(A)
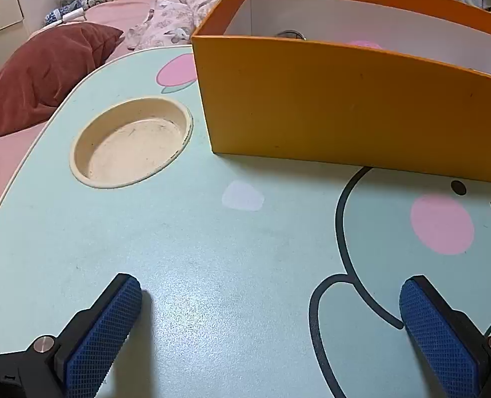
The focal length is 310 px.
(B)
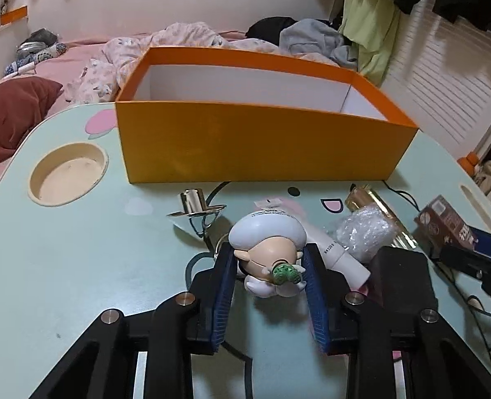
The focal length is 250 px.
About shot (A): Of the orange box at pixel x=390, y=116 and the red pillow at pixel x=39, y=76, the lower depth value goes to the orange box.
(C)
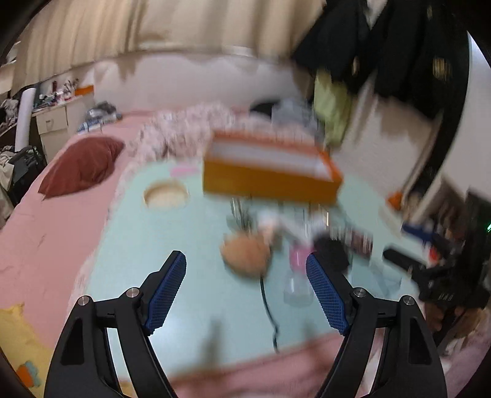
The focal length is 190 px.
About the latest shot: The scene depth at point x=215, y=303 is 178 mm.
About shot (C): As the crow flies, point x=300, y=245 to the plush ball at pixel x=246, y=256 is 92 mm.
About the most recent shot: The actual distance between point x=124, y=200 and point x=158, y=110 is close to 1392 mm.
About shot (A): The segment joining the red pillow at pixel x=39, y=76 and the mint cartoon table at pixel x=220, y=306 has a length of 761 mm.
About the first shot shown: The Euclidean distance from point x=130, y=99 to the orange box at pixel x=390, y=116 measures 168 mm.
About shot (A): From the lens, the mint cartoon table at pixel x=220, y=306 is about 113 mm away.
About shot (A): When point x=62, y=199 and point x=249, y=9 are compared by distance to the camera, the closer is point x=62, y=199.
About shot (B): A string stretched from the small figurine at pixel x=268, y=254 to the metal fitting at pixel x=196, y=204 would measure 62 mm.
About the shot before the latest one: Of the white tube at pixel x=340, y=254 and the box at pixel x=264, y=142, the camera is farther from the box.
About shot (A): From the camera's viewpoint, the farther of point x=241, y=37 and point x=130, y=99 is point x=130, y=99.
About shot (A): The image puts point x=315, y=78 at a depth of 119 mm.
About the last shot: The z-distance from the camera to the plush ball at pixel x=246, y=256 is 197 mm.
